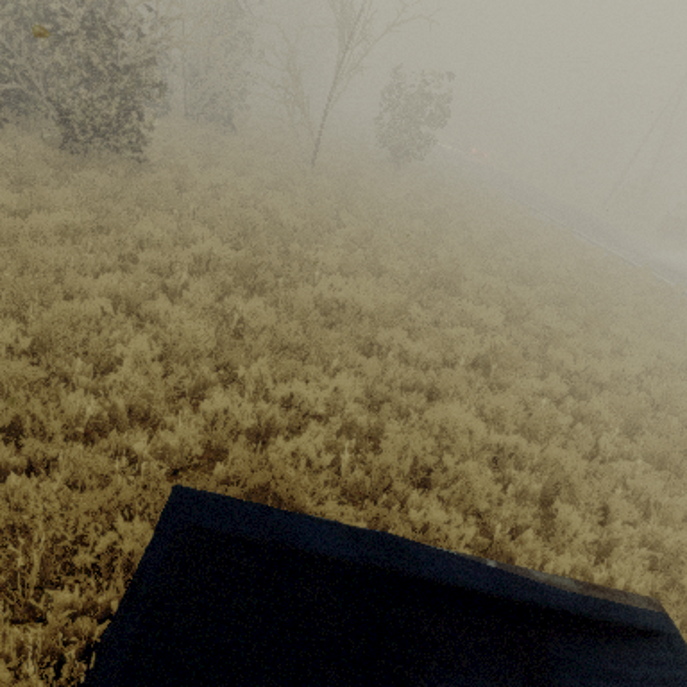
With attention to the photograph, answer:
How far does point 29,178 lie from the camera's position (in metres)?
10.9

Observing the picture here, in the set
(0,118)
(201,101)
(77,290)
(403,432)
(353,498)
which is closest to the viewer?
(353,498)

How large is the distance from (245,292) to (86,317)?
122 inches

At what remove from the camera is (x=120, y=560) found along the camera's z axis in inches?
147

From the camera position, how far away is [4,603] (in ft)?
12.3

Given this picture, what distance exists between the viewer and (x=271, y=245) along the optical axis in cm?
1054

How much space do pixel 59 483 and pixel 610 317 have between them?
12.4 metres

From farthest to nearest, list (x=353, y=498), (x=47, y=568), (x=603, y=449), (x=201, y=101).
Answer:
(x=201, y=101), (x=603, y=449), (x=353, y=498), (x=47, y=568)

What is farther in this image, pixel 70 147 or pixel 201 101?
pixel 201 101

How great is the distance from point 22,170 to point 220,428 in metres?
8.21

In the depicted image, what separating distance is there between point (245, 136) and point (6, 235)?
55.0 feet

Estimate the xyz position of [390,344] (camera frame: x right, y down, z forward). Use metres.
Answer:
(0.72, 0.02, 8.74)

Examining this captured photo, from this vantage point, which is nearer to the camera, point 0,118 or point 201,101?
point 0,118

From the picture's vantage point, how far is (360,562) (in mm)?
2875

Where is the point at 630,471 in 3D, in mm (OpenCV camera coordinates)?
(3598, 1605, 7158)

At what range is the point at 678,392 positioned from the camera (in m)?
9.25

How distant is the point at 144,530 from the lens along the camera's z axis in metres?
3.93

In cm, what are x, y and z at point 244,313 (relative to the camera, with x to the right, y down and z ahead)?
(-133, -39, 770)

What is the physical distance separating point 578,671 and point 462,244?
50.4ft

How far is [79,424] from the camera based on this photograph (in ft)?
17.7

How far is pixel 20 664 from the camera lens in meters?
3.35

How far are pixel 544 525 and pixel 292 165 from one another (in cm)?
1710

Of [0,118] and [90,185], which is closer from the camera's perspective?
[90,185]
